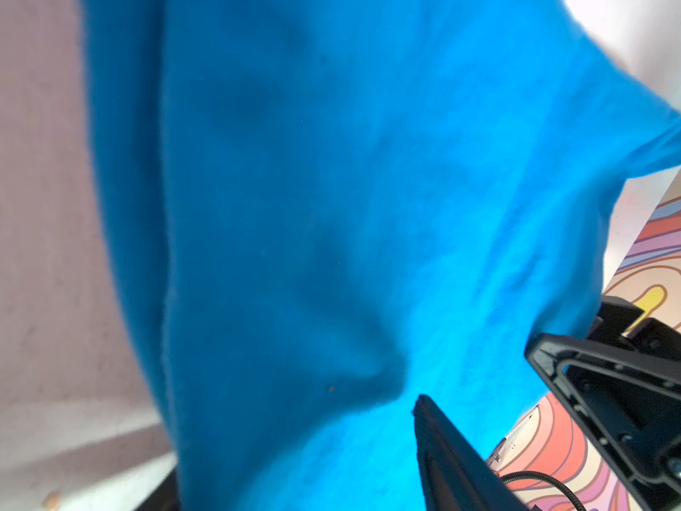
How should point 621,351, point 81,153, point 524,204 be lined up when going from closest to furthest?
point 81,153
point 524,204
point 621,351

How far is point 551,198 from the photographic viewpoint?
0.098 m

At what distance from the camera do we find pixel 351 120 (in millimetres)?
54

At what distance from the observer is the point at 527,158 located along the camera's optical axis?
82 millimetres

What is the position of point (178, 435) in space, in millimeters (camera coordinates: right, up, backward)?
(-38, -40, -66)

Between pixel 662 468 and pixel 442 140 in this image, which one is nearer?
pixel 442 140

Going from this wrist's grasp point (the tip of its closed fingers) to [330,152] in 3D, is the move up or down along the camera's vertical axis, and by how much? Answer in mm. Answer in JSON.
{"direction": "up", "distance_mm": 68}

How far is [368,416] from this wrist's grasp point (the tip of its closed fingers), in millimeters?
21

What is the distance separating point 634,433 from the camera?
142 mm

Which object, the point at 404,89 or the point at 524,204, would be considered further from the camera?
the point at 524,204

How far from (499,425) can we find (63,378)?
0.648 ft

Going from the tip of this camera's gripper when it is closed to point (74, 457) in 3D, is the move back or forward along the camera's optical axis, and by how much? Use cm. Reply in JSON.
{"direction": "back", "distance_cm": 2.7}

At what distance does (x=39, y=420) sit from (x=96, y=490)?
31mm

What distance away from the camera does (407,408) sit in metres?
0.118

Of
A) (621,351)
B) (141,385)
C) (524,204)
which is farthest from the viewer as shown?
(621,351)

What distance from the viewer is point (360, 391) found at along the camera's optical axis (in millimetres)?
101

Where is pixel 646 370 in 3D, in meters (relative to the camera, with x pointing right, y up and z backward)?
(0.131, -0.046, -0.129)

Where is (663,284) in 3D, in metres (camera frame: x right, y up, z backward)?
(0.528, -0.044, -0.493)

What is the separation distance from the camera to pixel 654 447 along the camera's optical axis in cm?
13.8

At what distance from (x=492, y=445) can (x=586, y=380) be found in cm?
6.3

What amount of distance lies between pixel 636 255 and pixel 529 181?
24.61 inches

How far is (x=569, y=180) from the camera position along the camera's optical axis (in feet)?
0.320

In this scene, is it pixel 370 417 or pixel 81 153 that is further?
pixel 370 417

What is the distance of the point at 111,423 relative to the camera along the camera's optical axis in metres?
0.070

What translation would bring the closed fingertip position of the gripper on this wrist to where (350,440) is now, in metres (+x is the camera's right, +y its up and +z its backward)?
(0.009, -0.015, -0.012)
